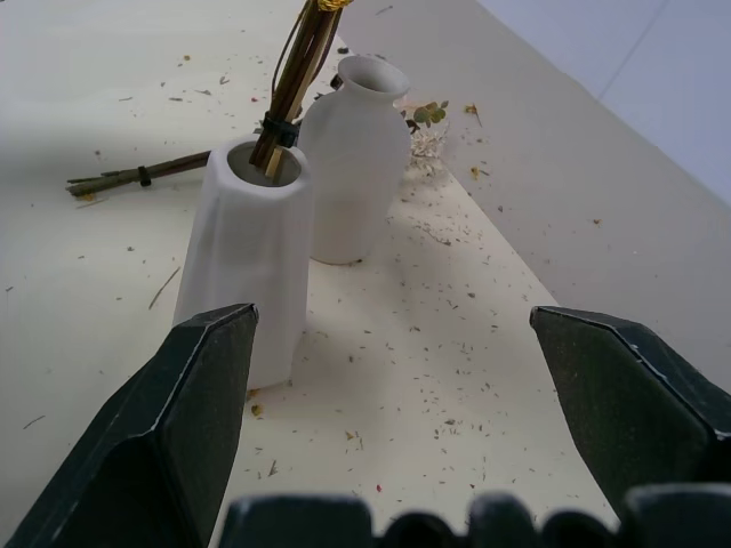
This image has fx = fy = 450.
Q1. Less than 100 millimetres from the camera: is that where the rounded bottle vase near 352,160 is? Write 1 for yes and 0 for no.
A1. 0

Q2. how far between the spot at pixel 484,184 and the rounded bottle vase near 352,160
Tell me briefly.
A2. Around 254 millimetres, point to point.

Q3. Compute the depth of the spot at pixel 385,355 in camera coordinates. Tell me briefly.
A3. Close to 313 millimetres.

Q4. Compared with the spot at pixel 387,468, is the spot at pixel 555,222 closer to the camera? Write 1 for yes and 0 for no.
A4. 0

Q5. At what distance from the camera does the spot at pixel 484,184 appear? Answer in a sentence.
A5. Its depth is about 492 millimetres.

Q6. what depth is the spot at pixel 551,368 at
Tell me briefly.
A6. Approximately 101 millimetres.

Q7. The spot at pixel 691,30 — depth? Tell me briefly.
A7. Depth: 584 millimetres.

